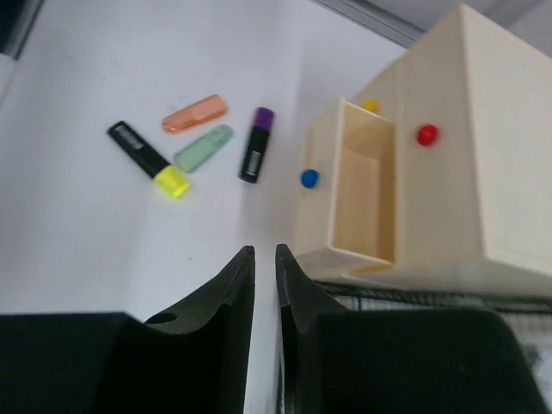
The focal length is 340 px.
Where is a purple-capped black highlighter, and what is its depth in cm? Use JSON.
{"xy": [260, 135], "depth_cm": 43.7}
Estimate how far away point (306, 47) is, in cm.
53.1
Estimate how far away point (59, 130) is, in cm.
35.4
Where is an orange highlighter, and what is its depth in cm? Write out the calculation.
Location: (210, 108)
Edges: (164, 129), (224, 102)
Size in pixels = sqrt((224 - 164)**2 + (129 - 102)**2) = 66 px
Physical size ~ 8.3 cm
Depth = focal length * physical size / size in pixels = 340 * 8.3 / 66 = 42.8 cm
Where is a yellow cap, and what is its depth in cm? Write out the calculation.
Location: (169, 178)
Edges: (161, 170), (183, 192)
Size in pixels = sqrt((183 - 161)**2 + (192 - 170)**2) = 31 px
Physical size ~ 3.4 cm
Depth = focal length * physical size / size in pixels = 340 * 3.4 / 31 = 37.3 cm
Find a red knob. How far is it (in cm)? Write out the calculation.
Location: (428, 133)
Edges: (424, 146), (431, 125)
Size in pixels = sqrt((431 - 424)**2 + (146 - 125)**2) = 22 px
Physical size ~ 1.7 cm
Depth = focal length * physical size / size in pixels = 340 * 1.7 / 22 = 26.3 cm
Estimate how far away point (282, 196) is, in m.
0.445
